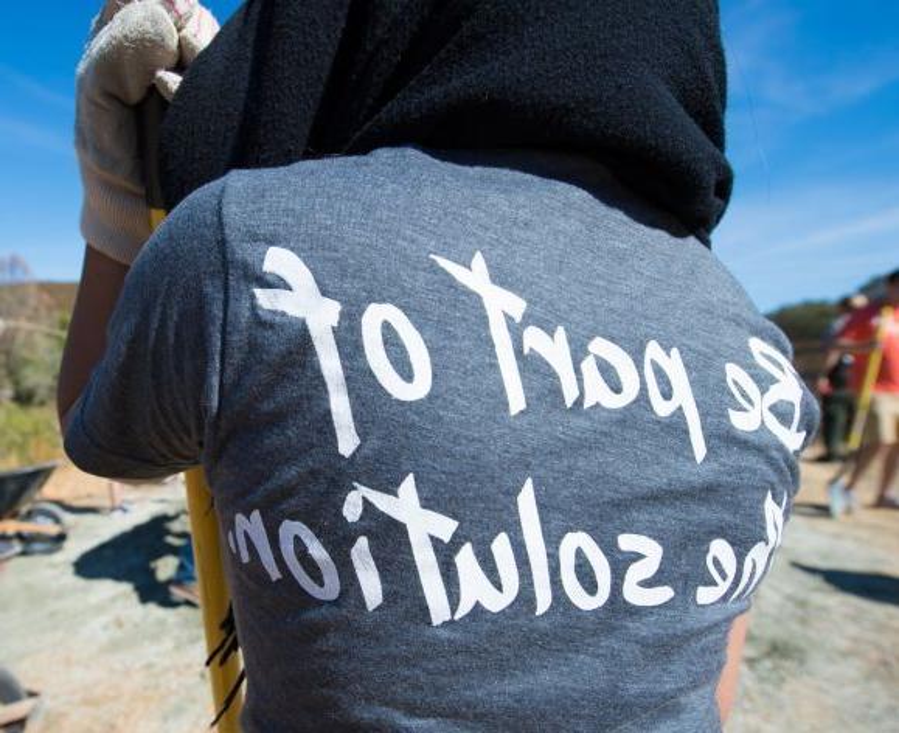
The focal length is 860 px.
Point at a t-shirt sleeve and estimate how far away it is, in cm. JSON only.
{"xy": [159, 353], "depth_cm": 51.1}
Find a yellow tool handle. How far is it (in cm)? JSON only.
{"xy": [870, 381], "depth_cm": 400.2}
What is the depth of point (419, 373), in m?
0.48
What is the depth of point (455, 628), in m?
0.49
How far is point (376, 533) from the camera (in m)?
0.49
